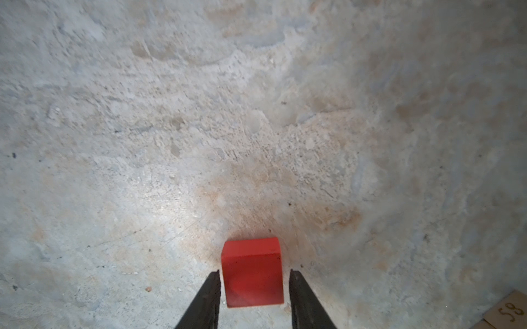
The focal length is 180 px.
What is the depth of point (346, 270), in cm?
10.9
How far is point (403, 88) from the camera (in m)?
0.091
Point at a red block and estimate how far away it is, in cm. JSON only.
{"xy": [251, 258], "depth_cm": 9.1}
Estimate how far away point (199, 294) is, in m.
0.076
